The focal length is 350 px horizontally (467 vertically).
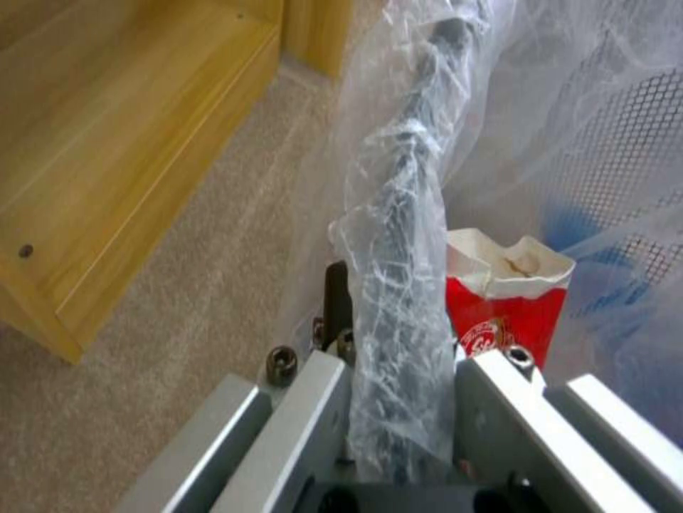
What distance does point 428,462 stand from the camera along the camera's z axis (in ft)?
0.30

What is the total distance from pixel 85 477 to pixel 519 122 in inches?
20.74

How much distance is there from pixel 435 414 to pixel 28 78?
67.8cm

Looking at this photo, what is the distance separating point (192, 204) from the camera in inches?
23.52

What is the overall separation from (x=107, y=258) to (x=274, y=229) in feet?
0.84

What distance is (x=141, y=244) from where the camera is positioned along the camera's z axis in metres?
0.51

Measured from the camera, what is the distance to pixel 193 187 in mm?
600

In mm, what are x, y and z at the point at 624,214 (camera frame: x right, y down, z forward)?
(172, -20, 209)

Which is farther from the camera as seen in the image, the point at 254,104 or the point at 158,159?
the point at 254,104

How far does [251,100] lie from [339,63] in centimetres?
21.8

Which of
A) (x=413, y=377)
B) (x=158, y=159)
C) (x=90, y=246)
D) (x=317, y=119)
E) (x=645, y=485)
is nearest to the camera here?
(x=645, y=485)

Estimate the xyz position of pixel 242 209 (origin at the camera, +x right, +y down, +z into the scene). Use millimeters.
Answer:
(-174, -64, 621)

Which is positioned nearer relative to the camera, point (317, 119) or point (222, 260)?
point (222, 260)

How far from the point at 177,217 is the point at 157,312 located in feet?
0.42

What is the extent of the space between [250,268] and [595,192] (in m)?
0.48

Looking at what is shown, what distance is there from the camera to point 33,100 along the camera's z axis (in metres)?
0.49

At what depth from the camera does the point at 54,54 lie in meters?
0.54

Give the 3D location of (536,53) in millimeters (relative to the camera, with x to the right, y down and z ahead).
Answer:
(106, -83, 187)

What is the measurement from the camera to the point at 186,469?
67mm

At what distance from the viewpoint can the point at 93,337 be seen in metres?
0.47

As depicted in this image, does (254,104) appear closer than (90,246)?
No

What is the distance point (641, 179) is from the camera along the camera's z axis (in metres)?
0.20

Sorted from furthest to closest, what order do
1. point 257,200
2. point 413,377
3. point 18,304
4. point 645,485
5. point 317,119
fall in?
point 317,119 > point 257,200 > point 18,304 > point 413,377 > point 645,485
